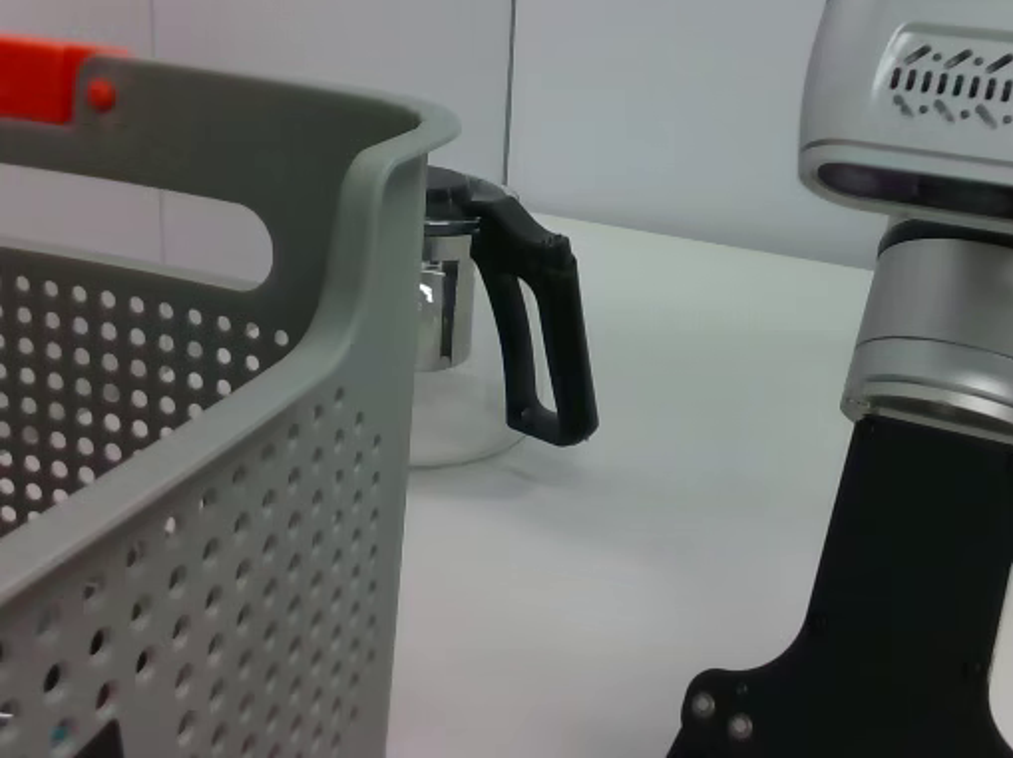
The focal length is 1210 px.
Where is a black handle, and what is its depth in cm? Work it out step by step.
Location: (514, 249)
Edge pixels: (511, 198), (564, 445)
Span in pixels = sqrt((564 - 511)^2 + (445 - 198)^2) = 253 px
Physical span ≈ 10.7 cm
Depth = focal length * physical span / span in pixels = 1210 * 10.7 / 253 = 51.2 cm
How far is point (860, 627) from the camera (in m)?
0.267
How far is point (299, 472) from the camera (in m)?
0.251
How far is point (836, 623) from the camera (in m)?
0.269
